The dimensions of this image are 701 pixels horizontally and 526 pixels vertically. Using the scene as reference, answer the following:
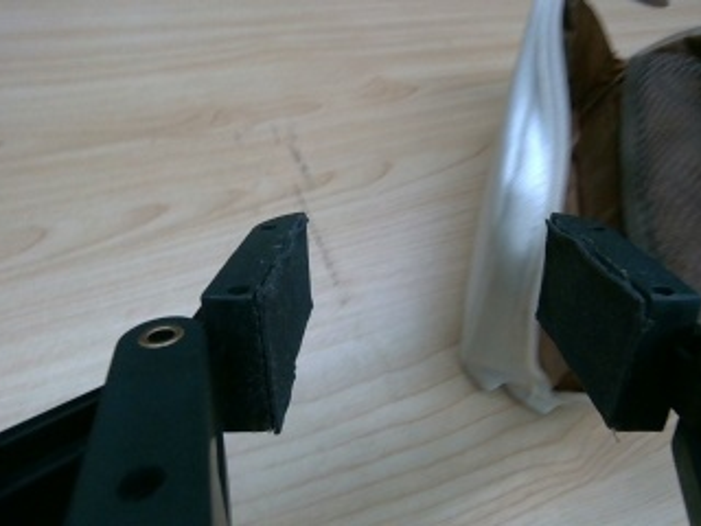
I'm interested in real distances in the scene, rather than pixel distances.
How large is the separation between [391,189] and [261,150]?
0.241 feet

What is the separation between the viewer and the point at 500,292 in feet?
0.47

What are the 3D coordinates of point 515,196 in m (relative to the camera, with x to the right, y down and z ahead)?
(0.046, -0.018, 0.127)

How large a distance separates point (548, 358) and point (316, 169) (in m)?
0.16

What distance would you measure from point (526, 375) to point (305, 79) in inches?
8.98

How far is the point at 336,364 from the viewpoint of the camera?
0.20 meters

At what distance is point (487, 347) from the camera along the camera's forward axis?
6.62 inches

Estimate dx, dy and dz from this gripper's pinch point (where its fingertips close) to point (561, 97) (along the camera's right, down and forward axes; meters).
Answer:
(0.043, -0.057, 0.024)

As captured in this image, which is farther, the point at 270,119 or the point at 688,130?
the point at 270,119

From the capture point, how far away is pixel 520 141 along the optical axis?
13.3 cm

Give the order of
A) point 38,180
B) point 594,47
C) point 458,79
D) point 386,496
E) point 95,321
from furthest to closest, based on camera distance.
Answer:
point 458,79, point 594,47, point 38,180, point 95,321, point 386,496

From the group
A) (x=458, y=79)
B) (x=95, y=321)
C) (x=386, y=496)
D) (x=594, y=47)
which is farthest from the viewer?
(x=458, y=79)

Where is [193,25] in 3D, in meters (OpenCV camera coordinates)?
(-0.103, -0.158, 0.326)

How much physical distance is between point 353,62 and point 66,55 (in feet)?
0.56

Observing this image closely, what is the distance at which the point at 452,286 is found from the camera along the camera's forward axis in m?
0.22

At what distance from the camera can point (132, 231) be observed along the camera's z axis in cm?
22.5

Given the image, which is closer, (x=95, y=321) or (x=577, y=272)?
(x=577, y=272)

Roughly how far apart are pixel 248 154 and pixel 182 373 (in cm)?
20.8

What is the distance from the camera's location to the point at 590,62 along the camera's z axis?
0.27m

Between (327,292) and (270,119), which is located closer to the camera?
(327,292)

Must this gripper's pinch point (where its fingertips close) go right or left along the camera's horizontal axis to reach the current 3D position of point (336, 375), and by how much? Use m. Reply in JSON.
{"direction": "left", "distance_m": 0.026}

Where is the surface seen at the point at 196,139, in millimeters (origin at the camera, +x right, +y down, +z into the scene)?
(-82, -66, 263)

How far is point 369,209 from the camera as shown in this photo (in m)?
0.24

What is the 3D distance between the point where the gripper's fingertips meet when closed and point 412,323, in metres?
0.10

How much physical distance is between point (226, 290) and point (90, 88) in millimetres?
257

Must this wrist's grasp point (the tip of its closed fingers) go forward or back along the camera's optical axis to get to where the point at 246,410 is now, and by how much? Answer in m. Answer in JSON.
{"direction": "back", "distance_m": 0.028}

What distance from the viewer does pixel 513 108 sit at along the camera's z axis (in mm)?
140
